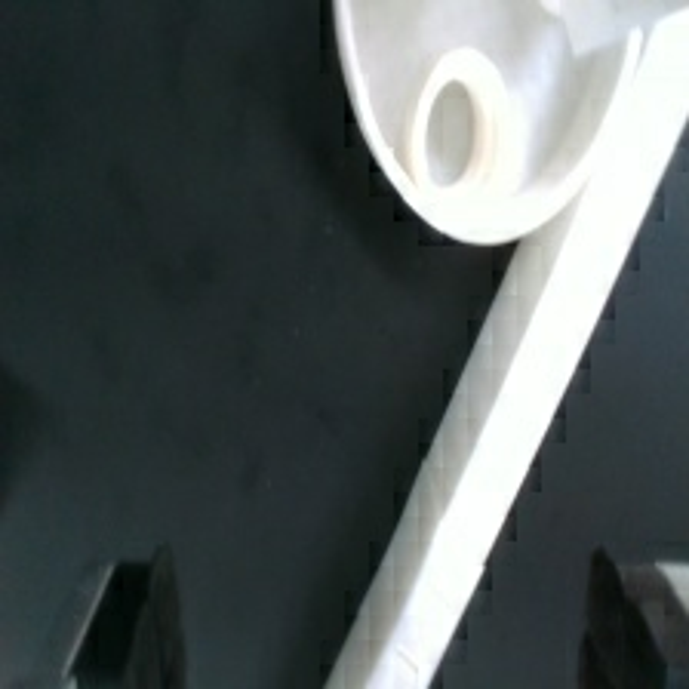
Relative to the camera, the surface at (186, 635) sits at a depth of 0.22 m.
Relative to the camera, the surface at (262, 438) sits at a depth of 0.21 m.
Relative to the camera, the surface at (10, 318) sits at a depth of 0.19 m.
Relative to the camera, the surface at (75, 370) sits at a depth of 0.20 m.
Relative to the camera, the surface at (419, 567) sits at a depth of 0.19 m.
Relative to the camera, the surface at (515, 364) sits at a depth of 0.18 m.
